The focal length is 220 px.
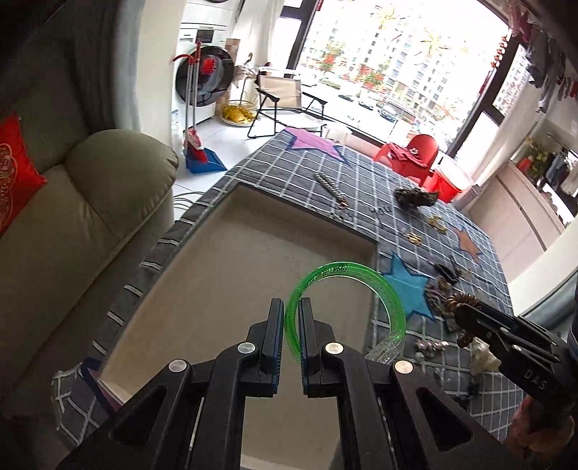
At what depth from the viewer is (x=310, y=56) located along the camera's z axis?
4.888 ft

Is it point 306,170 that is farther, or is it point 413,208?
point 413,208

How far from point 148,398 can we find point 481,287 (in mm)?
571

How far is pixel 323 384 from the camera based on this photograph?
0.216 ft

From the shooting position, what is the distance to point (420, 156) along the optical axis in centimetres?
154.4

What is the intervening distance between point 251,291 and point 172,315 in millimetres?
88

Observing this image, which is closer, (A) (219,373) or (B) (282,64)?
(A) (219,373)

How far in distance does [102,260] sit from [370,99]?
222.5cm

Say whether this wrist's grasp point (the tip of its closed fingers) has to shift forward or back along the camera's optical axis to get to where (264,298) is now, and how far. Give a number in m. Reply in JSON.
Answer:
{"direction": "forward", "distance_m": 0.101}

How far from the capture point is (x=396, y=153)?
1.453 m

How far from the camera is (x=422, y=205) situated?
440 mm

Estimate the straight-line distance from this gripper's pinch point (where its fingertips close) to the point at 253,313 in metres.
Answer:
0.101

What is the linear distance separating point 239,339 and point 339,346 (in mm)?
146

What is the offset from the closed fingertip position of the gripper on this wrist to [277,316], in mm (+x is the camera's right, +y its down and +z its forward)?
(-6, -2, -28)

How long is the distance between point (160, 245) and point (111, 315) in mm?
108

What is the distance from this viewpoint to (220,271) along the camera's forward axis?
0.777 feet

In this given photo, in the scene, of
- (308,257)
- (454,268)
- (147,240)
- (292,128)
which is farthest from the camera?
(292,128)

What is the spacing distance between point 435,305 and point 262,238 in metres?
0.281

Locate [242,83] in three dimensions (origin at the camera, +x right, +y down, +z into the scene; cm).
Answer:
(-41.9, -140.6, 151.0)

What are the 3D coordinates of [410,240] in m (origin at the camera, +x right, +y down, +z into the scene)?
(0.221, -0.013, 0.373)

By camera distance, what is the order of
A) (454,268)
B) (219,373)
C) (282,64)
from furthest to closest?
(282,64)
(454,268)
(219,373)

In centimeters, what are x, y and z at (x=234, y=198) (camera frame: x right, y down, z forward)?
(-7.7, -6.7, 29.2)

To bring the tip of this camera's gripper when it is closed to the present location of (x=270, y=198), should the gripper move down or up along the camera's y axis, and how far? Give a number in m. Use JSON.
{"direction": "up", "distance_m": 0.100}

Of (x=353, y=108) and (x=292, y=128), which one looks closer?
(x=292, y=128)

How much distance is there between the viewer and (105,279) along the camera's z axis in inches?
14.25

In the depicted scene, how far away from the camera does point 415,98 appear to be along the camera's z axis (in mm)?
1480

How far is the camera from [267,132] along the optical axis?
1.651 meters
